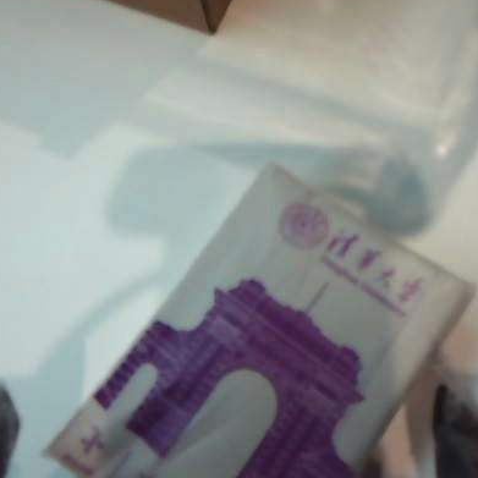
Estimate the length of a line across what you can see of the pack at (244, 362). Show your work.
True span ≈ 4.7 cm
Edges: (160, 307), (374, 447)
Span in pixels = √((374 − 160)² + (447 − 307)²) = 256 px
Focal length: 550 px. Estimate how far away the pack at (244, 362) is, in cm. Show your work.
Distance from the camera = focal length × true span ÷ span in pixels = 550 × 4.7 ÷ 256 = 10.1 cm
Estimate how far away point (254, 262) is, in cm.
10.9
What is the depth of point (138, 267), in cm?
14.3
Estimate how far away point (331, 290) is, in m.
0.107
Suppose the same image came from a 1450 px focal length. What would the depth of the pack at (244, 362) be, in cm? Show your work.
Distance from the camera = focal length × true span ÷ span in pixels = 1450 × 4.7 ÷ 256 = 26.6 cm
